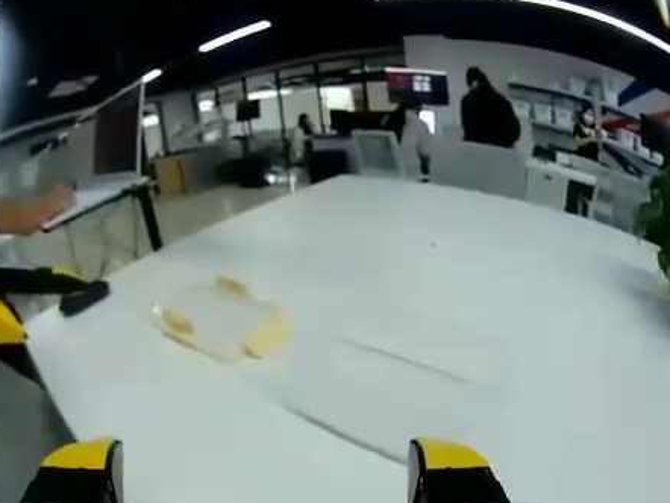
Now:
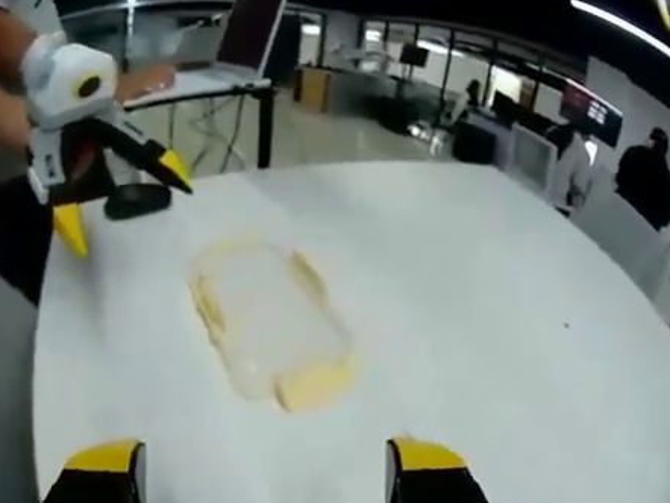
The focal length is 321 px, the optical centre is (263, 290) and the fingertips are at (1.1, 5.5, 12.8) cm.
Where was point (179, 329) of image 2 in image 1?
[158, 352]
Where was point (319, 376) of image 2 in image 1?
[268, 333]
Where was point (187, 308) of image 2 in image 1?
[158, 338]
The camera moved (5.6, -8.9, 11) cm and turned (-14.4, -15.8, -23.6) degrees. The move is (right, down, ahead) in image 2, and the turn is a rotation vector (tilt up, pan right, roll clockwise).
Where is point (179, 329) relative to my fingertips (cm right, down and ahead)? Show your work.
In image 1: (158, 352)
Lens distortion: small
Corrected for the turn = (158, 352) rotated by (14.4, 15.8, 23.6) degrees = (249, 244)
Parallax in y = 244 - 329 = -85 px
Pixels from centre = 244 - 290 = -46 px
Depth = (focal length * move down - pixels from centre * move ahead) / parallax = (321 * (-8.9) - (-46) * 11) / (-85) = (-2856.9 - (-506)) / (-85) = -2350.9 / (-85) = 27.7 cm
Right of the camera ≈ -7.4 cm
Down from the camera ≈ 3.4 cm
From the fingertips = (right, down, depth) - fingertips = (-7.4, 3.4, 27.7) - (1.1, 5.5, 12.8) = (-8.5, -2.1, 14.9) cm
Between the fingers? no
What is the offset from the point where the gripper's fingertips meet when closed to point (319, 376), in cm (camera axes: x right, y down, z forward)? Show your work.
In image 1: (268, 333)
Lens distortion: small
Corrected for the turn = (268, 333) rotated by (14.4, 15.8, 23.6) degrees = (355, 271)
Parallax in y = 271 - 376 = -105 px
Pixels from centre = 271 - 290 = -19 px
Depth = (focal length * move down - pixels from centre * move ahead) / parallax = (321 * (-8.9) - (-19) * 11) / (-105) = (-2856.9 - (-209)) / (-105) = -2647.9 / (-105) = 25.2 cm
Right of the camera ≈ 4.5 cm
Down from the camera ≈ 7.0 cm
From the fingertips = (right, down, depth) - fingertips = (4.5, 7.0, 25.2) - (1.1, 5.5, 12.8) = (3.4, 1.5, 12.4) cm
Between the fingers? no
